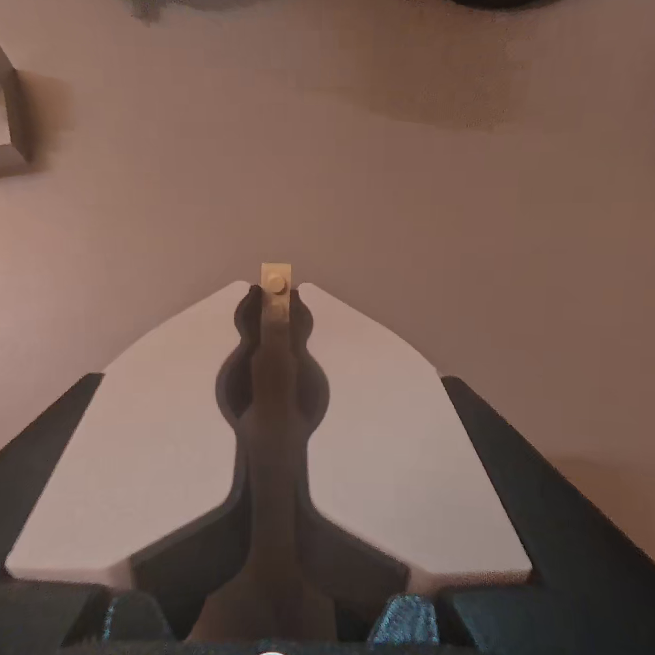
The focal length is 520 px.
How far does the small tan plate at 275,292 sit from the point at 609,613? No need to be exact.

Around 10 cm

How far does the point at 89,172 sit from the point at 103,602? No need to be exact.

Around 13 cm

How far does the point at 420,362 sit from the point at 484,327? No need to be exact.

Around 7 cm

